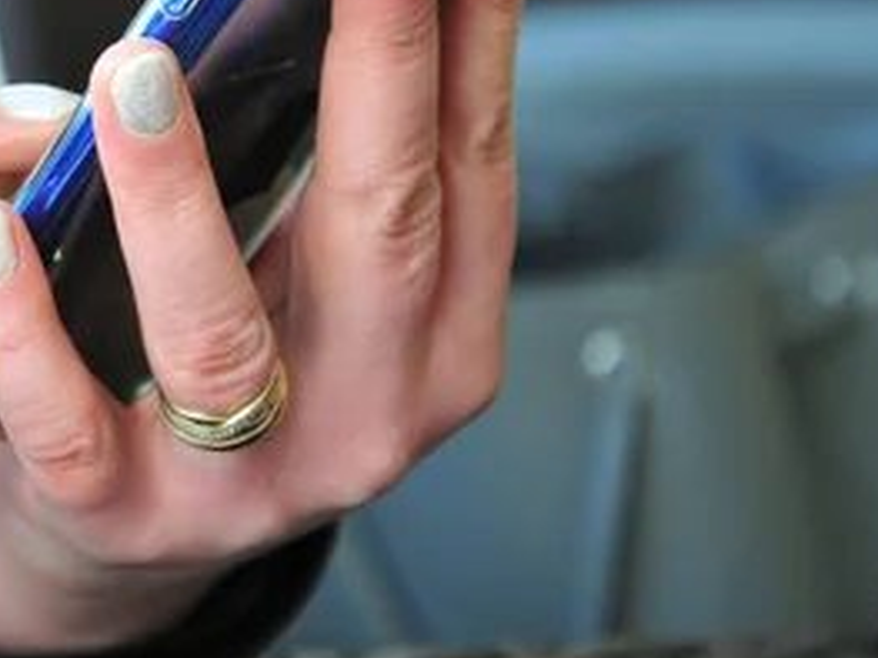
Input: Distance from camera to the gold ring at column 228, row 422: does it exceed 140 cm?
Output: No.
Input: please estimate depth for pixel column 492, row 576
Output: 93.4 cm.
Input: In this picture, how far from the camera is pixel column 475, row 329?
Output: 62.3 cm.
